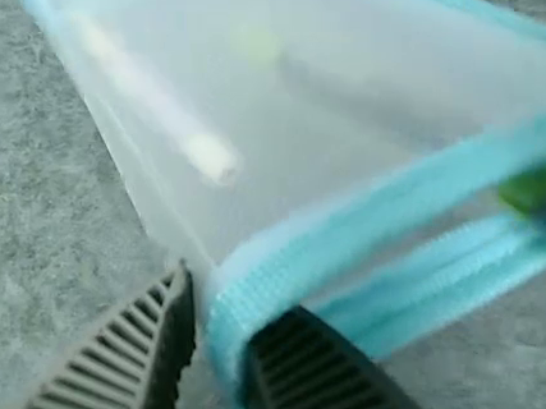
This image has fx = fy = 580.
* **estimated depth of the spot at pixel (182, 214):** 17.3 centimeters
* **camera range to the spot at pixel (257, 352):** 9.8 centimeters
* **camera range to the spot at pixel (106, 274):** 19.2 centimeters
